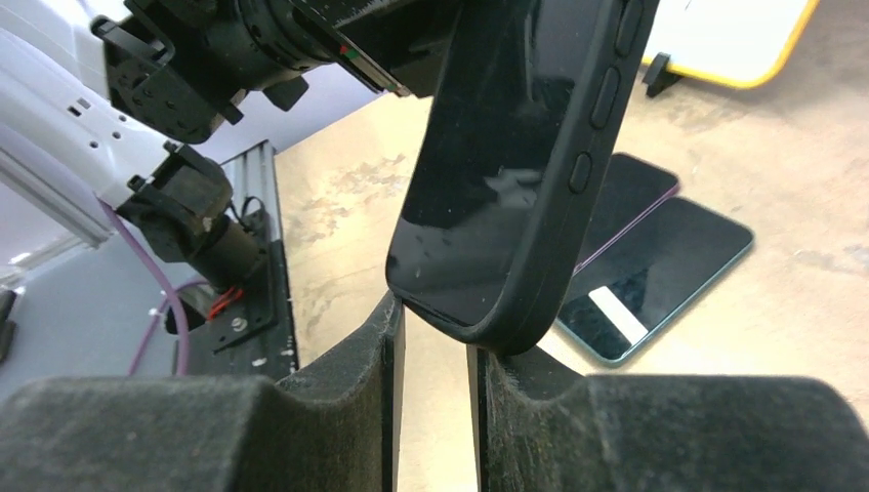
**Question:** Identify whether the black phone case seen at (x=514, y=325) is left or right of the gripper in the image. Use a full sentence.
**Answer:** From the hand's current position, the black phone case seen at (x=514, y=325) is to the right.

